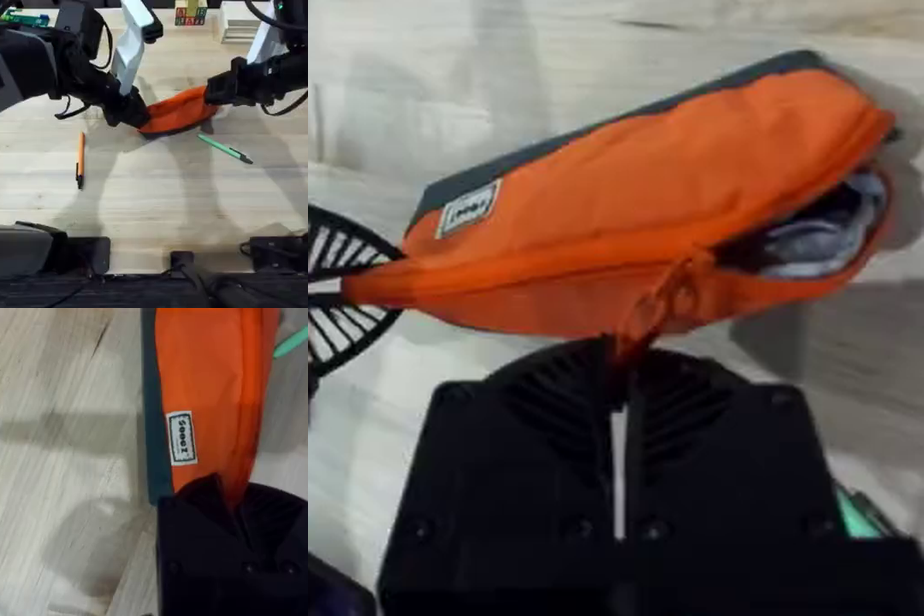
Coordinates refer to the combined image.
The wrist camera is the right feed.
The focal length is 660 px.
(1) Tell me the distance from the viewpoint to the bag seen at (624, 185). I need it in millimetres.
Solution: About 217 millimetres.
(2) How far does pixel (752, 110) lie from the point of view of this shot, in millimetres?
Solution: The depth is 214 millimetres.
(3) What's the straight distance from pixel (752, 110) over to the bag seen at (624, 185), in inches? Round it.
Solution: They're about 2 inches apart.
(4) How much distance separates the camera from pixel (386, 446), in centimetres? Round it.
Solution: The camera is 42 centimetres from pixel (386, 446).
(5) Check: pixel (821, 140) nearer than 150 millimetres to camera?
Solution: No.
